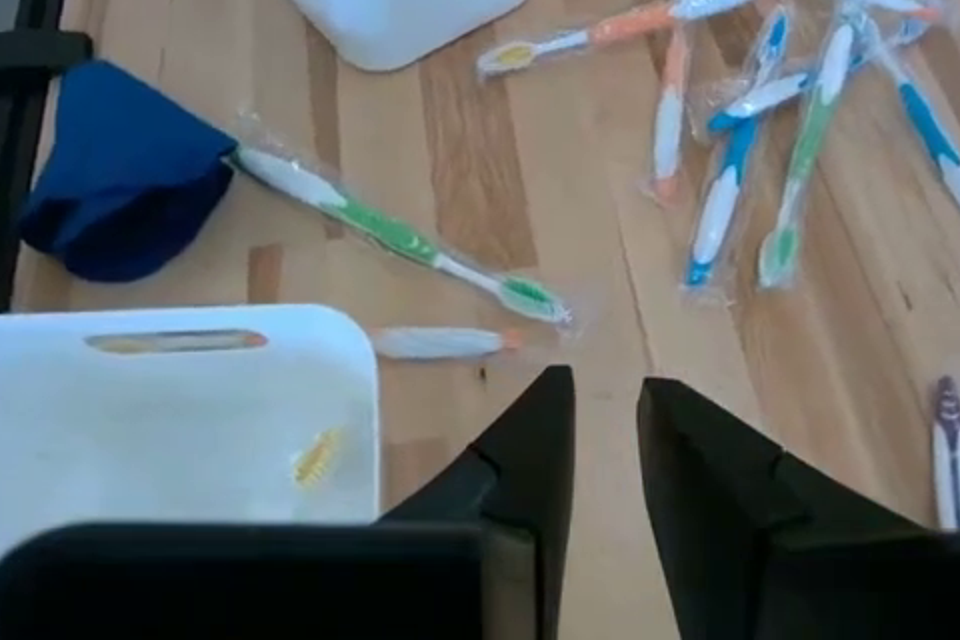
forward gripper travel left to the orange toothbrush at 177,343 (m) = 0.11
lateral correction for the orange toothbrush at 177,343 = left
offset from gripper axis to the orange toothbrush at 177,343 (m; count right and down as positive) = (-0.14, 0.04)
